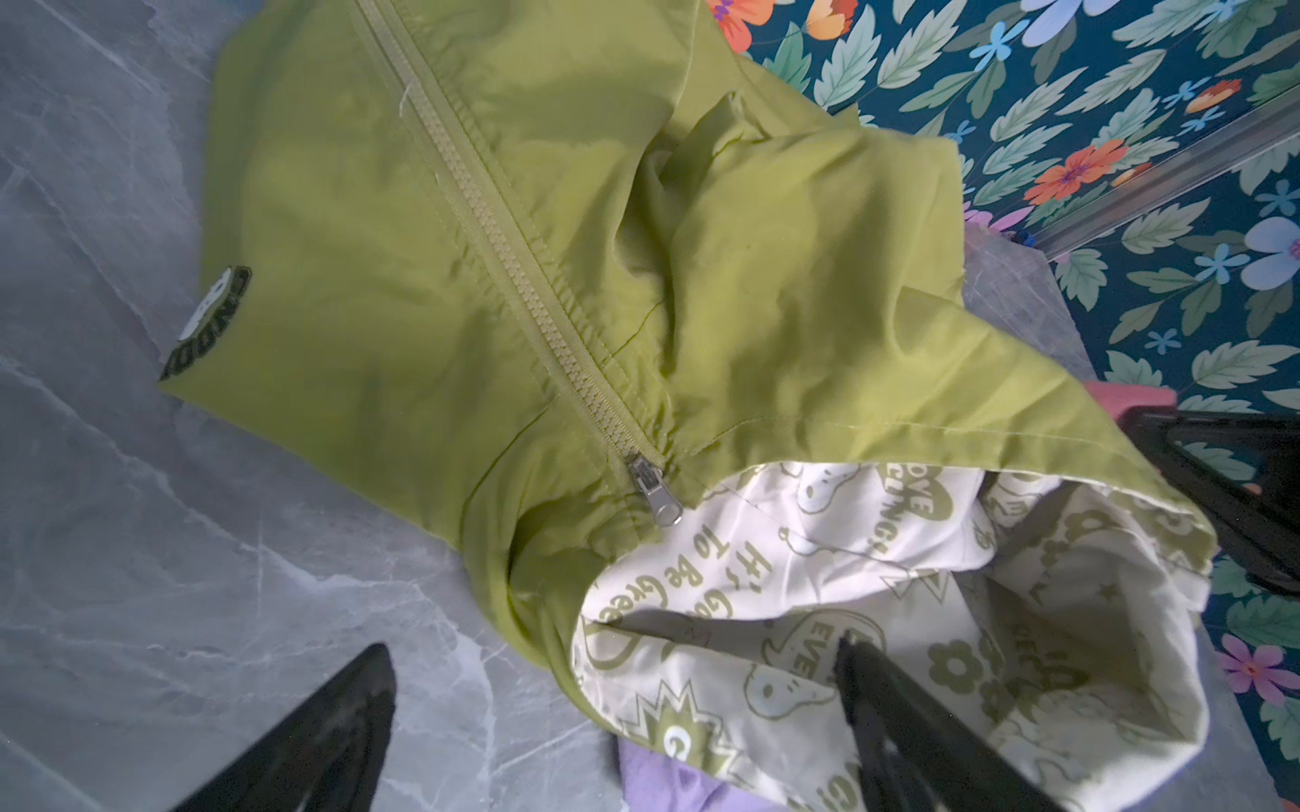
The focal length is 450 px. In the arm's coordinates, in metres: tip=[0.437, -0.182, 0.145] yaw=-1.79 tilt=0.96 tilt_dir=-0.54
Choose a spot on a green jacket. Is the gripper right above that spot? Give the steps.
Green jacket: at (571, 258)
Going straight down, the gripper lands at: (513, 653)
Offset right in the image ≈ -0.005 m, ignoring height (the point only appears right of the landing spot because of the viewpoint)
Offset up in the image ≈ 0.130 m
Image right, in the arm's axes = (cos(yaw), sin(yaw)) = (cos(-1.79), sin(-1.79)) = (-0.217, -0.976)
Image up, in the arm's axes = (-sin(yaw), cos(yaw)) = (0.976, -0.217)
Move = offset right × image right + offset up × image up = -0.005 × (-0.217, -0.976) + 0.130 × (0.976, -0.217) = (0.128, -0.023) m
Goal = tip + move = (0.437, -0.182) + (0.128, -0.023) = (0.565, -0.205) m
Distance to move = √(0.128² + (-0.023)²) = 0.130 m
Lined up (within 0.02 m)? 0.130 ≥ 0.02, so no
